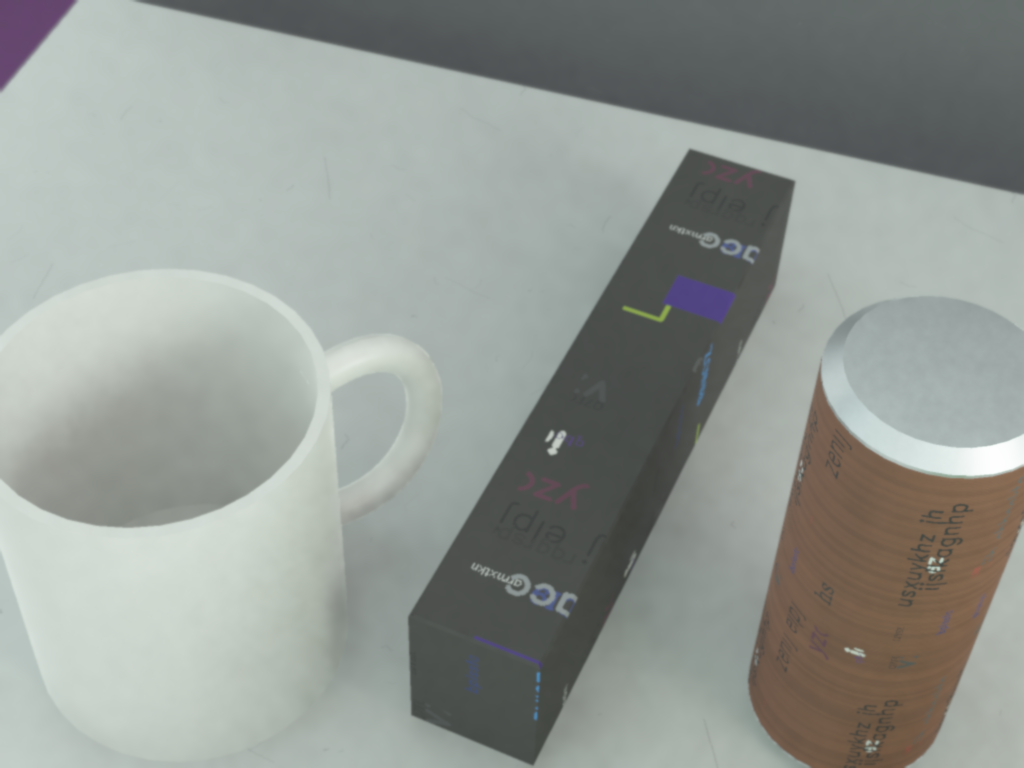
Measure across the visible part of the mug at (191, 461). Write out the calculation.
Physical size ≈ 12.8 cm
Endpoints: (94, 740), (253, 285)
Apparent size = √((253 − 94)² + (740 − 285)²) = 482 px
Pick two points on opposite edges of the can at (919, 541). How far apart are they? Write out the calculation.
Physical size ≈ 5.1 cm
Endpoints: (786, 510), (1006, 561)
Apparent size = √((1006 − 786)² + (561 − 510)²) = 226 px
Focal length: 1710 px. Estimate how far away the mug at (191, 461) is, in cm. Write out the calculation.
Depth = focal length × physical size ÷ apparent size = 1710 × 12.8 ÷ 482 = 45.4 cm
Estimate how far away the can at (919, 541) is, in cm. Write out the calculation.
Depth = focal length × physical size ÷ apparent size = 1710 × 5.1 ÷ 226 = 38.6 cm
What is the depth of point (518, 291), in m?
0.57
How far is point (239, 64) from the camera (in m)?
0.65
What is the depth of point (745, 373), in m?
0.55
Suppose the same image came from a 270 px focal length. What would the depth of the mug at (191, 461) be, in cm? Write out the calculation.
Depth = focal length × physical size ÷ apparent size = 270 × 12.8 ÷ 482 = 7.2 cm
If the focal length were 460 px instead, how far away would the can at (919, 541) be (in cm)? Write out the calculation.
Depth = focal length × physical size ÷ apparent size = 460 × 5.1 ÷ 226 = 10.4 cm
